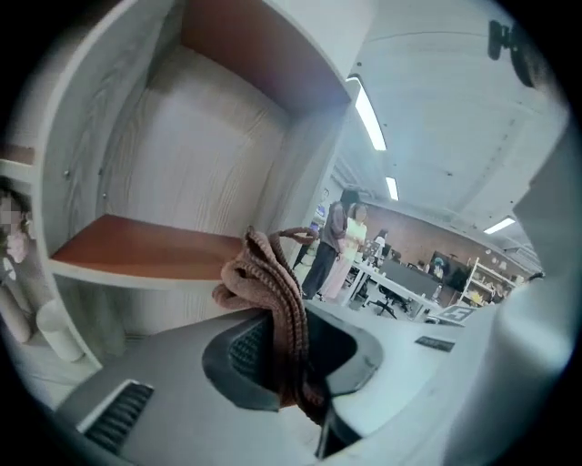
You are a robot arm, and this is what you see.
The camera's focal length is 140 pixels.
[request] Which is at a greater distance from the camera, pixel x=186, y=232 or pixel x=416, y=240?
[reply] pixel x=416, y=240
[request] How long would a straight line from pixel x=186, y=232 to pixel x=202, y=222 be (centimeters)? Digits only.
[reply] 3.2
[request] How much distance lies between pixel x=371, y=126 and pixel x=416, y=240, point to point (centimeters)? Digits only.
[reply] 402.0
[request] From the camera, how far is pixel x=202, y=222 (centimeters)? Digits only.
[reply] 21.1
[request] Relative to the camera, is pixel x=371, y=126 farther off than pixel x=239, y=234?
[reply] Yep.
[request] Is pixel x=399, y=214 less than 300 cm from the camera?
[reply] Nope.
